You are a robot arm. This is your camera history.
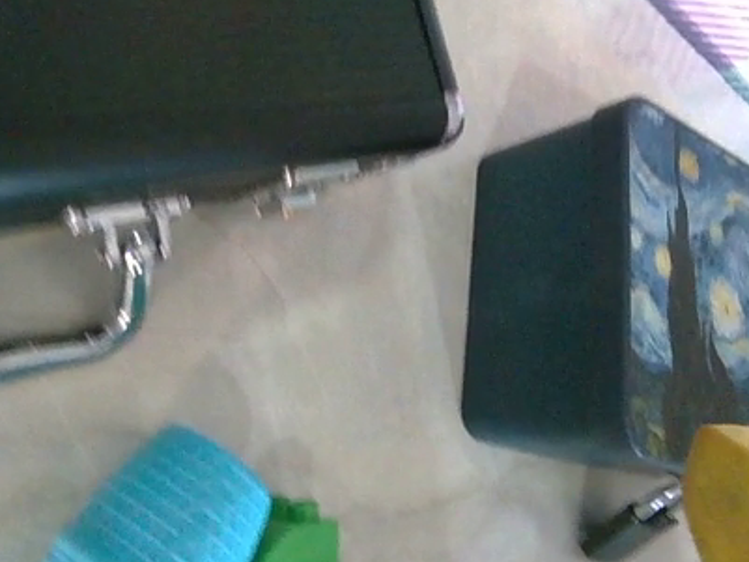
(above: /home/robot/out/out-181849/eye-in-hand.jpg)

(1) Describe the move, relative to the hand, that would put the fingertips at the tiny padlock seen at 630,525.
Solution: 12.0 centimetres right, 17.2 centimetres down, 13.1 centimetres forward.
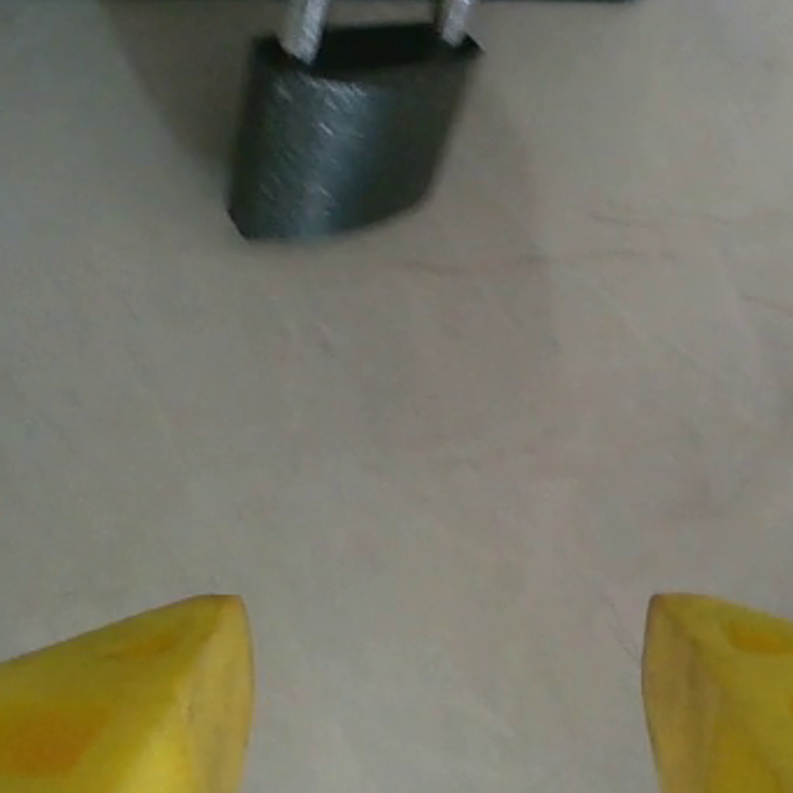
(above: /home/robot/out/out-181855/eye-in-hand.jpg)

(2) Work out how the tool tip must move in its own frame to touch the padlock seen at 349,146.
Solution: 1.2 centimetres left, 3.8 centimetres up, 4.7 centimetres forward.
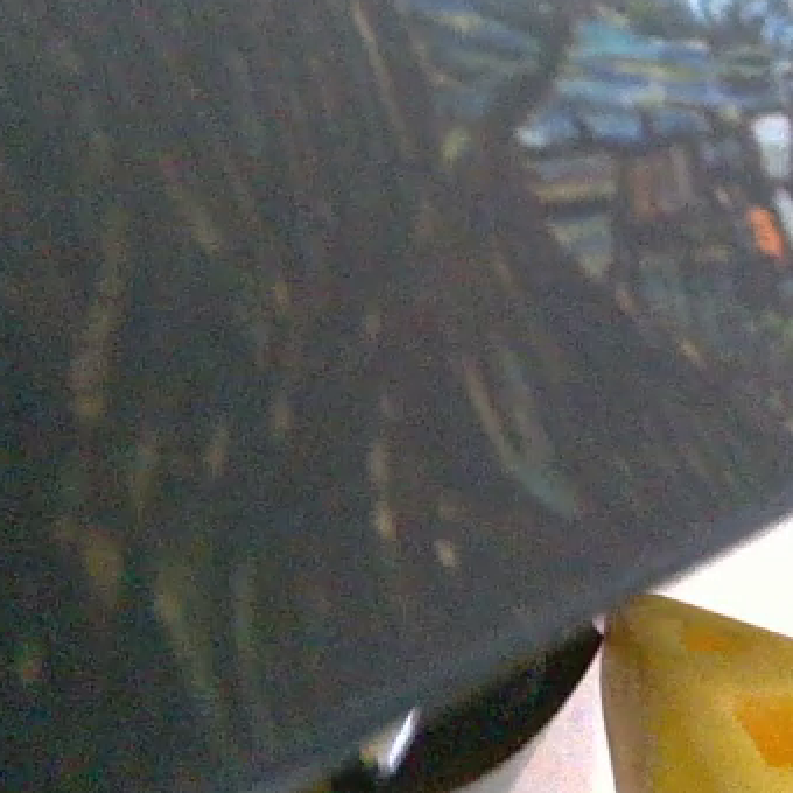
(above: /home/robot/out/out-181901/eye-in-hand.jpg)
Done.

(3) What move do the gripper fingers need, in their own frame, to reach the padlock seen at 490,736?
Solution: 0.4 centimetres right, 0.3 centimetres down, 0.8 centimetres back.
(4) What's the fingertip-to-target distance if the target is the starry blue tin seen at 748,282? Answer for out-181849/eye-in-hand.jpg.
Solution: 25.2 centimetres.
